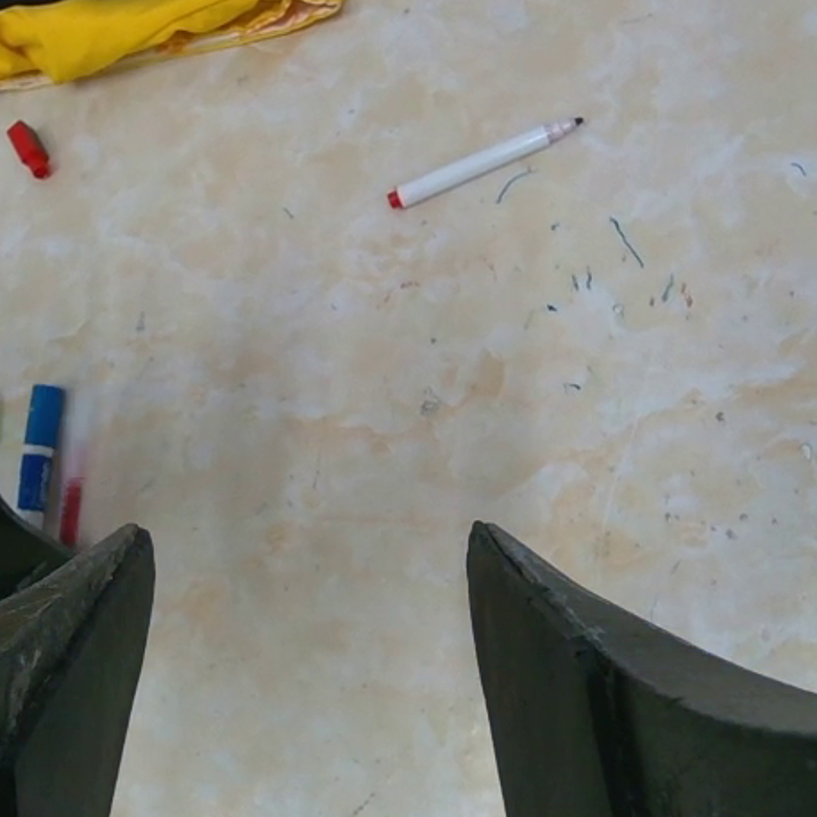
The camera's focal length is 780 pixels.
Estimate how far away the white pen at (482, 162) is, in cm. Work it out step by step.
Actual size ~ 8.7 cm
Opposite edges: (388, 203), (582, 120)
Apparent size = sqrt((582 - 388)**2 + (203 - 120)**2) = 211 px
Depth = focal length * actual size / apparent size = 780 * 8.7 / 211 = 32.2 cm
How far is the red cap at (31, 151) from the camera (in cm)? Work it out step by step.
Actual size ~ 3.4 cm
Opposite edges: (16, 124), (45, 177)
Apparent size = sqrt((45 - 16)**2 + (177 - 124)**2) = 60 px
Depth = focal length * actual size / apparent size = 780 * 3.4 / 60 = 44.2 cm
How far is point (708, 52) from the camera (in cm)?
31.1
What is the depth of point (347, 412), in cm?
33.8
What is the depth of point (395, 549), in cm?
31.9
